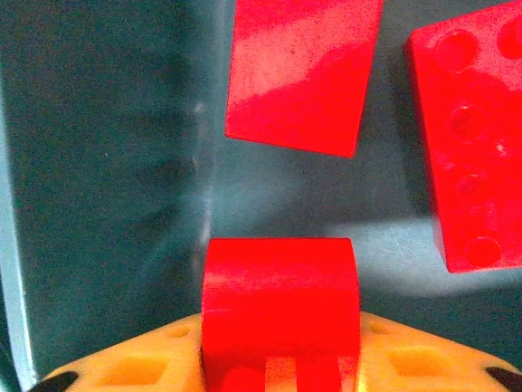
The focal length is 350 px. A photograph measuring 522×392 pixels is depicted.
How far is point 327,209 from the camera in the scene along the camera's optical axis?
11.8 centimetres

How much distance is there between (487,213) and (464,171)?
0.012 metres

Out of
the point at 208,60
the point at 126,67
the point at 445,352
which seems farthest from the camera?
the point at 208,60

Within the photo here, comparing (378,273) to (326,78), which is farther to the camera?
(378,273)

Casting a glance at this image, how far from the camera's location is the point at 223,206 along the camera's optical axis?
127 mm

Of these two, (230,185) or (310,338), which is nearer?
(310,338)

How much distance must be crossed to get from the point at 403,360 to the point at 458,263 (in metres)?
0.036

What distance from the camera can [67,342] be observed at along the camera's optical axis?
0.284ft

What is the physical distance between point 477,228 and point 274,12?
72 mm

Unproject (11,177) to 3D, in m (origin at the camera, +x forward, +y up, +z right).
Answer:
(0.068, 0.003, -0.047)

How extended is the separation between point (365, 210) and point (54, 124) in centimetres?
8.9

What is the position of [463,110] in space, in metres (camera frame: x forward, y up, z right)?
(0.081, 0.020, 0.048)

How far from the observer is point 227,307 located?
0.237ft

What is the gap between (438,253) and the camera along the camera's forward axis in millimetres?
111

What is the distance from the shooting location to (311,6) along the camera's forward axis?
7.4cm

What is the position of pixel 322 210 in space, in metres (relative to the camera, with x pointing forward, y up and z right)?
(0.118, -0.005, 0.021)

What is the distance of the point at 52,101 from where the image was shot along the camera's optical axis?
72 mm

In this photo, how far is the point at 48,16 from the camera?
0.222 feet

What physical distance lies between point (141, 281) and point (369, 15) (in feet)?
0.309

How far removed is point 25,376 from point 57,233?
0.110 feet

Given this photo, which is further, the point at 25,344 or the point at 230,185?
the point at 230,185

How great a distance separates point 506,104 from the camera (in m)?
0.078

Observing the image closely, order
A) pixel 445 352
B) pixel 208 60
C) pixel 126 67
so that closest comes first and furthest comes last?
pixel 445 352, pixel 126 67, pixel 208 60
